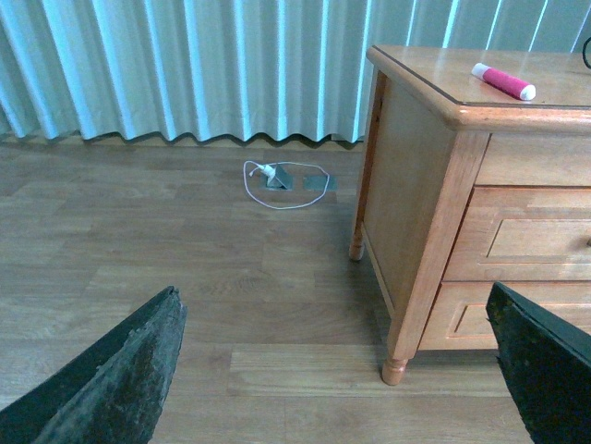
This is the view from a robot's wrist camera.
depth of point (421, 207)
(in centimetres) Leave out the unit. 47.9
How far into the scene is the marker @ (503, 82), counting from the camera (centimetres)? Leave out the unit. 41.0
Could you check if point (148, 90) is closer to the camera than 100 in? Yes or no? Yes.
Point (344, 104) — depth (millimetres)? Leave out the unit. 1499
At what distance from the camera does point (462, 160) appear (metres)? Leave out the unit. 0.402
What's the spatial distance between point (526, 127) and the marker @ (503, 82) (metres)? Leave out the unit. 0.072
